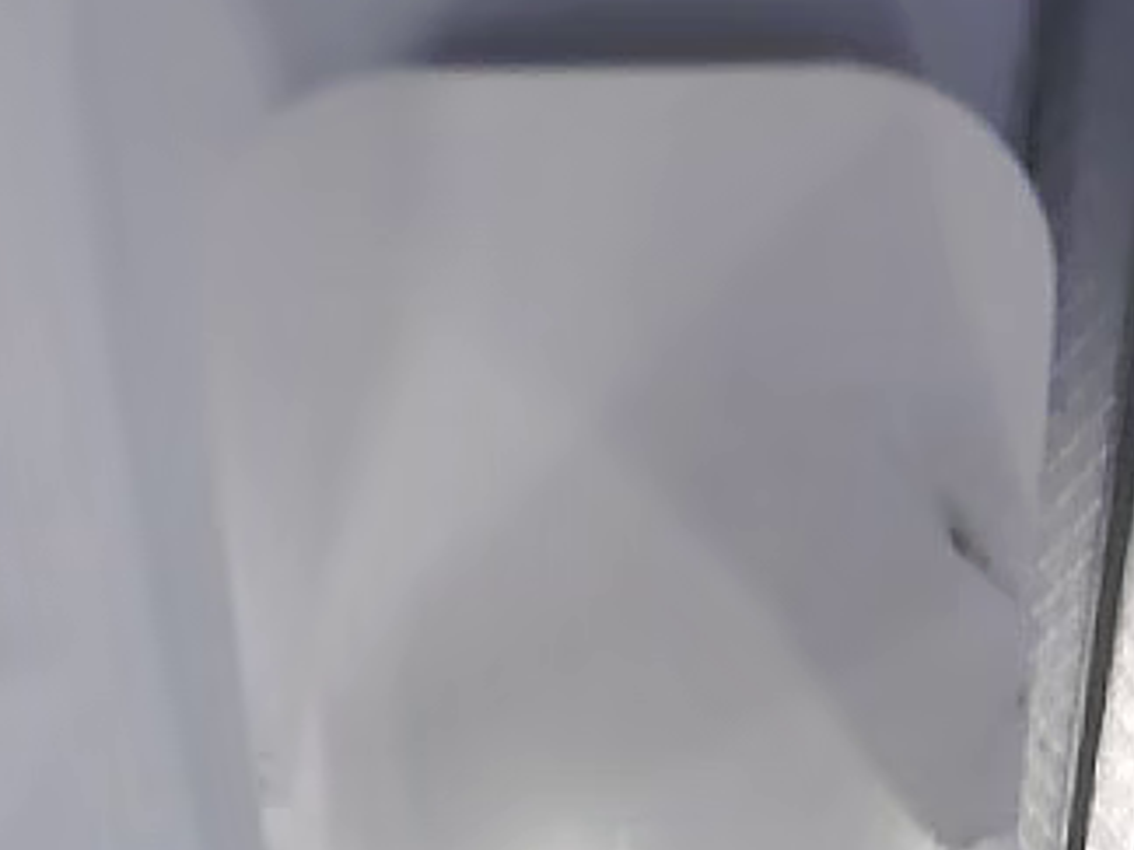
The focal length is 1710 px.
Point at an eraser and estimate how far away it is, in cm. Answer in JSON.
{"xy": [635, 736], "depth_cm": 13.4}
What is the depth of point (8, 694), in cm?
17.2
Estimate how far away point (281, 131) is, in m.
0.119
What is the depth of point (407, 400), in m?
0.125
